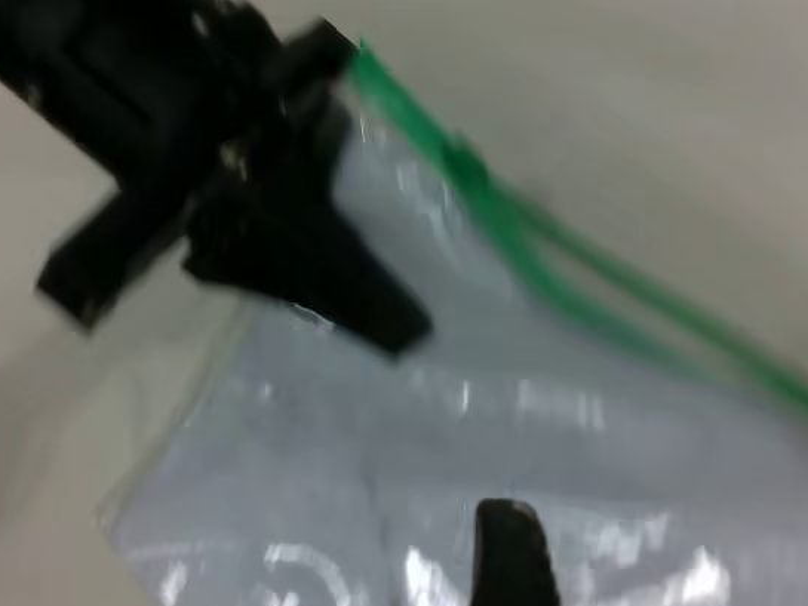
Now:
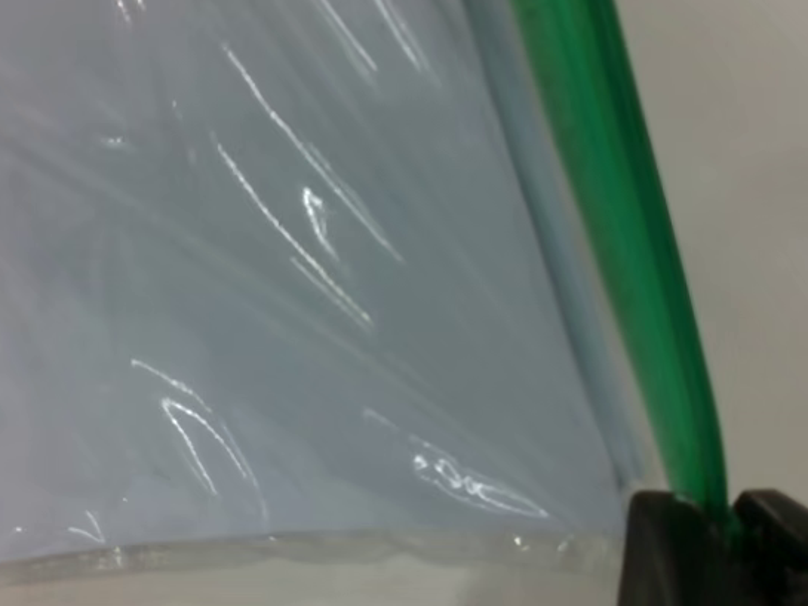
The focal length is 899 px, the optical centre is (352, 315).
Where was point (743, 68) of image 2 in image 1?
out of view
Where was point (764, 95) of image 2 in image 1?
out of view
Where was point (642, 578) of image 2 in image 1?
on the gripper
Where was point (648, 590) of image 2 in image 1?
on the gripper
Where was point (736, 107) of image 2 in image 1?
out of view
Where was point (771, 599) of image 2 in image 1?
on the gripper
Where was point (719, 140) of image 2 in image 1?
out of view
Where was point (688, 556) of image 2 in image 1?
on the gripper
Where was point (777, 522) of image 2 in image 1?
on the gripper
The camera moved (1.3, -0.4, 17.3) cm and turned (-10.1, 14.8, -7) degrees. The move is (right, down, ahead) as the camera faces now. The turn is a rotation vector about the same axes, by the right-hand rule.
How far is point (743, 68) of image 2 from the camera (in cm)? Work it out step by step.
Match in image 1: out of view, so can't triangulate
Depth by eye ≈ 18.9 cm
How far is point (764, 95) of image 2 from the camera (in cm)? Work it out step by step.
Match in image 1: out of view, so can't triangulate
Depth by eye ≈ 18.7 cm
